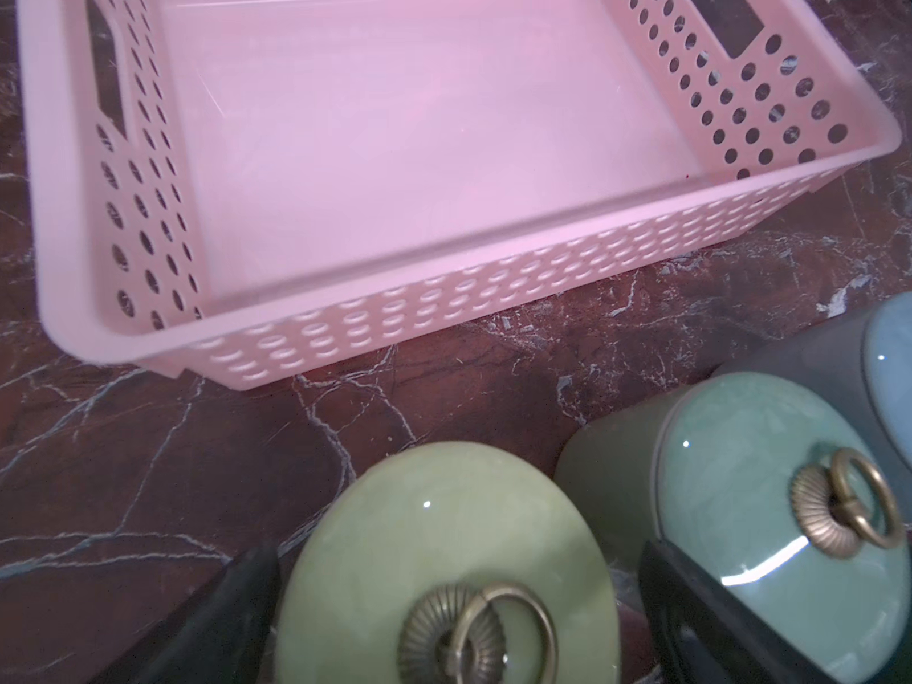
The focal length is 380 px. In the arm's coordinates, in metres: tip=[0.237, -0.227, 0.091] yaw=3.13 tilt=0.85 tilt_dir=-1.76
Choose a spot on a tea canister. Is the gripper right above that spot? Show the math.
Tea canister: at (432, 521)
Spot straight below the gripper: (459, 557)
Error right in the image ~ -0.009 m
Error up in the image ~ 0.008 m
Image right, in the arm's axes = (cos(yaw), sin(yaw)) = (cos(3.13), sin(3.13)) = (-1.000, 0.012)
Image up, in the arm's axes = (-sin(yaw), cos(yaw)) = (-0.012, -1.000)
Move = error right * image right + error up * image up = -0.009 * (-1.000, 0.012) + 0.008 * (-0.012, -1.000) = (0.009, -0.008) m
Target = tip + move = (0.237, -0.227) + (0.009, -0.008) = (0.246, -0.235) m
Distance to move = sqrt(0.009**2 + (-0.008)**2) = 0.012 m
Lined up (within 0.02 m)? 0.012 < 0.02, so yes
